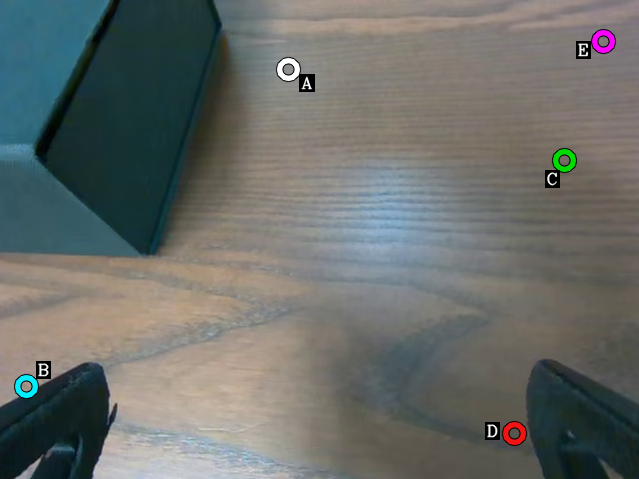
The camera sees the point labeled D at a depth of 15.9 cm.
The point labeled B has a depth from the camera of 19.3 cm.
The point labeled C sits 21.0 cm from the camera.
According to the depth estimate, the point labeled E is 24.3 cm from the camera.
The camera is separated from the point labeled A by 26.7 cm.
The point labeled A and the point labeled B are 22.0 cm apart.
